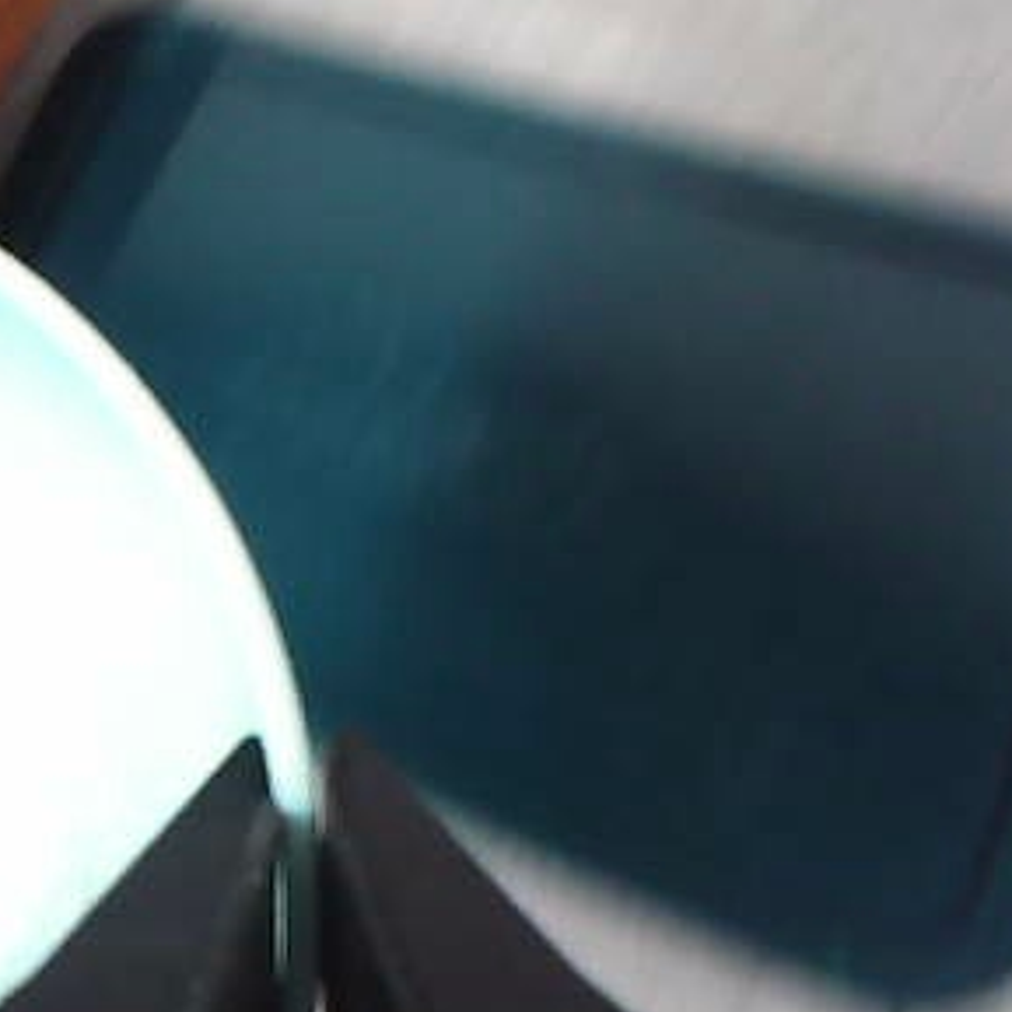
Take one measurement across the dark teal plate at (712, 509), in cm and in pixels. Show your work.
Physical span ≈ 15.3 cm
Opposite edges: (451, 793), (663, 133)
Apparent span = √((663 - 451)² + (793 - 133)²) = 693 px
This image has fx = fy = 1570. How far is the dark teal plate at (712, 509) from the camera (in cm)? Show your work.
Distance from the camera = focal length · physical span / apparent span = 1570 · 15.3 / 693 = 34.7 cm
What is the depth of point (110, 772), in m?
0.166
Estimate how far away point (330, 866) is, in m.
0.105
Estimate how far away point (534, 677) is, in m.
0.324
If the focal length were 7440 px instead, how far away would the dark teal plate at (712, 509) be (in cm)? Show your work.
Distance from the camera = focal length · physical span / apparent span = 7440 · 15.3 / 693 = 164.3 cm
